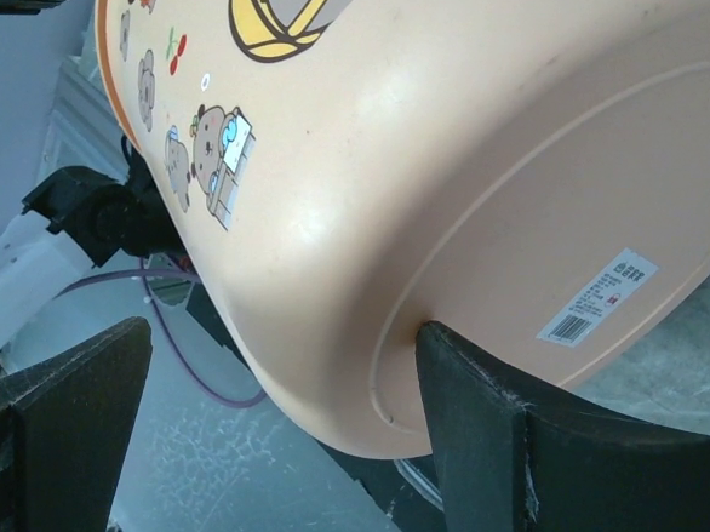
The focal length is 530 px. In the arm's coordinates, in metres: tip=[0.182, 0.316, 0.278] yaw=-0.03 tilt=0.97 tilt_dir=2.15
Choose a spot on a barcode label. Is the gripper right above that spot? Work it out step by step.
Barcode label: pixel (630, 270)
Spot straight below the gripper: (282, 329)
Gap right in the picture ~ 0.073 m
Gap up in the picture ~ 0.013 m
Picture right, in the arm's axes = (cos(yaw), sin(yaw)) = (cos(-0.03), sin(-0.03)) = (1.000, -0.030)
Picture up, in the arm's axes = (-sin(yaw), cos(yaw)) = (0.030, 1.000)
Move = gap right * picture right + gap up * picture up = 0.073 * (1.000, -0.030) + 0.013 * (0.030, 1.000) = (0.073, 0.011) m
Goal = tip + move = (0.182, 0.316) + (0.073, 0.011) = (0.255, 0.327) m
Distance to move = sqrt(0.073**2 + 0.011**2) = 0.074 m
Lined up (within 0.02 m)? 0.074 >= 0.02, so no
